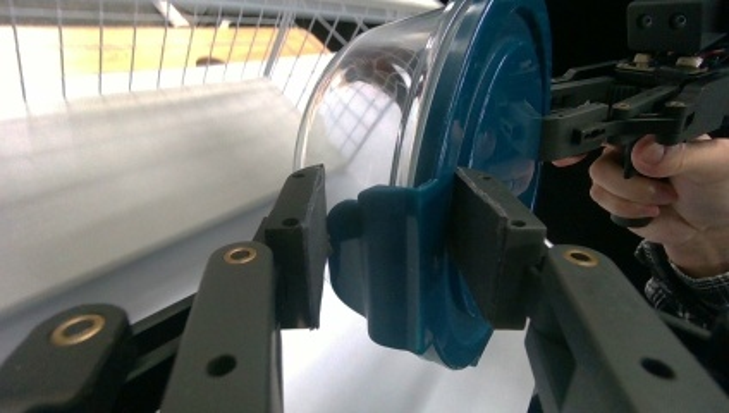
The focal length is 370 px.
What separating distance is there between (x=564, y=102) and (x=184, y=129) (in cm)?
30.9

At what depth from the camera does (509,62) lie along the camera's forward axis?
149mm

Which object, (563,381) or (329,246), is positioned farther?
(329,246)

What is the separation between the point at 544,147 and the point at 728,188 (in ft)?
0.415

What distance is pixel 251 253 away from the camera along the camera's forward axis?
76mm

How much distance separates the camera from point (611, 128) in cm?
18.9

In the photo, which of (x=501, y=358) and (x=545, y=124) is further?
(x=501, y=358)

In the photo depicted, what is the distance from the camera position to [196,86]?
0.383m

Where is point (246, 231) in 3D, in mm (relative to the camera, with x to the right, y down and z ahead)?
(-101, 21, 321)

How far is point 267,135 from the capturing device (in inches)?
15.29

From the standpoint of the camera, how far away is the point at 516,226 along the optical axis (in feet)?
0.268

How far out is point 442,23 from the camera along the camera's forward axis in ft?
0.402

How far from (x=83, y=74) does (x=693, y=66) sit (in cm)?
45.7

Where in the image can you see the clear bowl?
[370,110]

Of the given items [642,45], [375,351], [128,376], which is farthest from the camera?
[375,351]

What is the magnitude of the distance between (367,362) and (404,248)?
225mm

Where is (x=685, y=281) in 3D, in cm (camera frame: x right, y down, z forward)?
(24.9, 5.8, 28.8)

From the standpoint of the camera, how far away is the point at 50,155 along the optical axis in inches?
10.31
